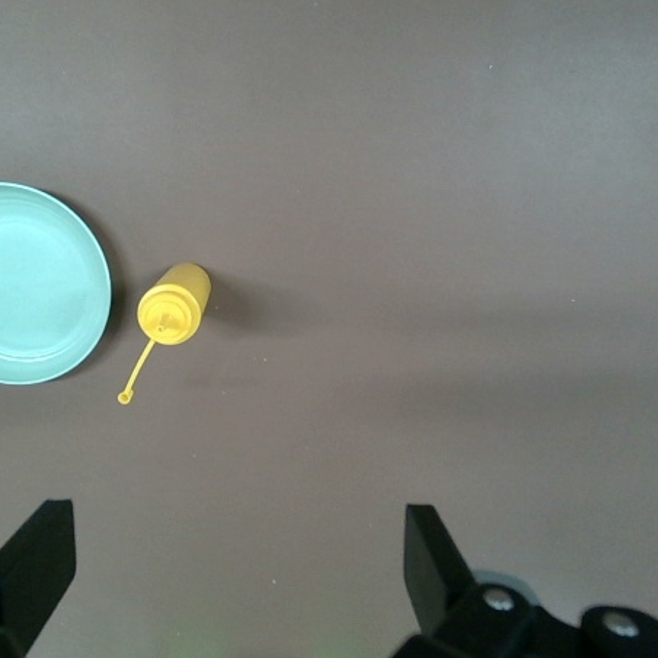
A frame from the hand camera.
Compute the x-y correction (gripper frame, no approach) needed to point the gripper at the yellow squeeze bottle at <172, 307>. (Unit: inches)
2.7 in left and 1.3 in up
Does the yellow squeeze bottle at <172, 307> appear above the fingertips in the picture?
yes
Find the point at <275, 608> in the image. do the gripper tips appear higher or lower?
higher
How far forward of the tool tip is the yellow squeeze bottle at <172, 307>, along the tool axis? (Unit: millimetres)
~259 mm
